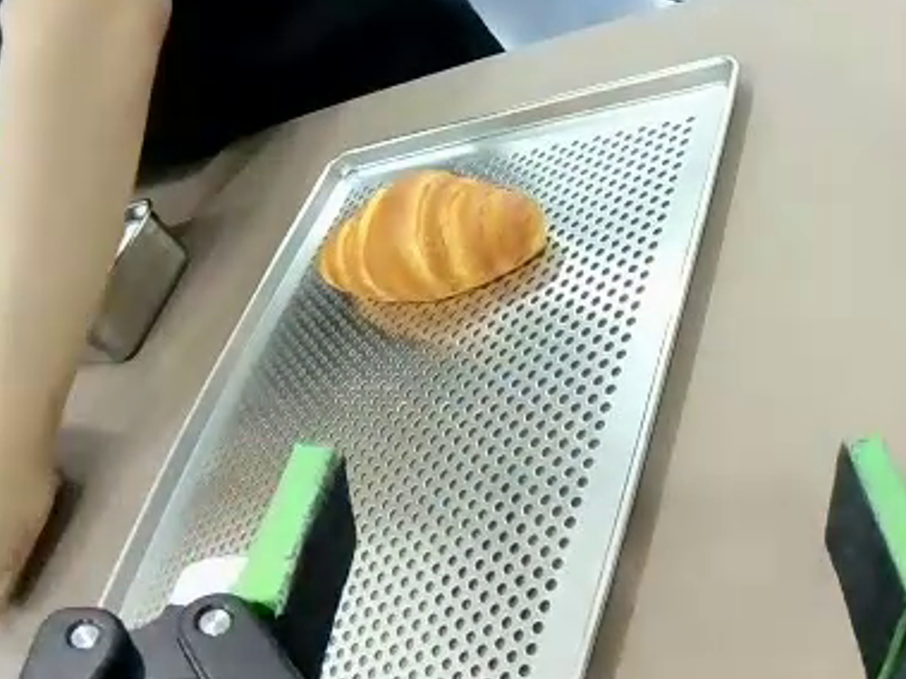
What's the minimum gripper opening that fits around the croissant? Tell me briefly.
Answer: About 6.4 cm across.
